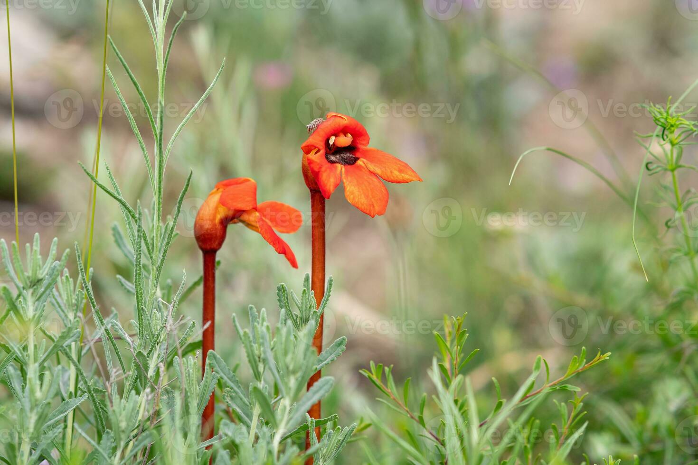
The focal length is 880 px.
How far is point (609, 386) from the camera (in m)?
0.467
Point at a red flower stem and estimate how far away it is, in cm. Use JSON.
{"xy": [208, 334], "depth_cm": 31.1}
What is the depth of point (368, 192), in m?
0.291
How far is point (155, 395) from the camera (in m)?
0.288
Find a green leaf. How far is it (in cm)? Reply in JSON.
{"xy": [192, 112], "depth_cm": 28.8}
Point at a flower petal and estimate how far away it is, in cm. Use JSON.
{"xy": [335, 130], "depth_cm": 30.5}
